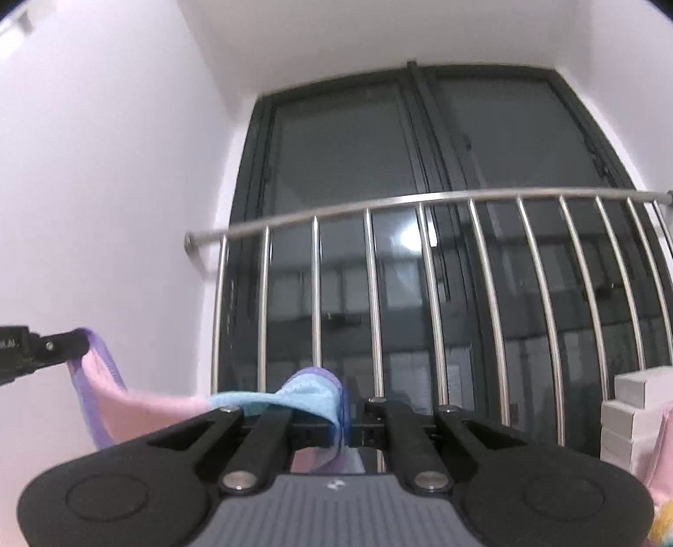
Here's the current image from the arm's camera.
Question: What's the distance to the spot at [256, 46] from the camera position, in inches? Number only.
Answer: 43.8

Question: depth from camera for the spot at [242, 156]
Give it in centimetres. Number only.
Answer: 118.2

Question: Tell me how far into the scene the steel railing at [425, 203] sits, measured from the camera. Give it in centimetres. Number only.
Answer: 77.7

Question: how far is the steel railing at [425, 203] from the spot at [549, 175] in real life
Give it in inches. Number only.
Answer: 20.9

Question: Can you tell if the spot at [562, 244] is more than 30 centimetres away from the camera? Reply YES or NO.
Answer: YES.

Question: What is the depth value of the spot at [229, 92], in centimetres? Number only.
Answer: 120.1

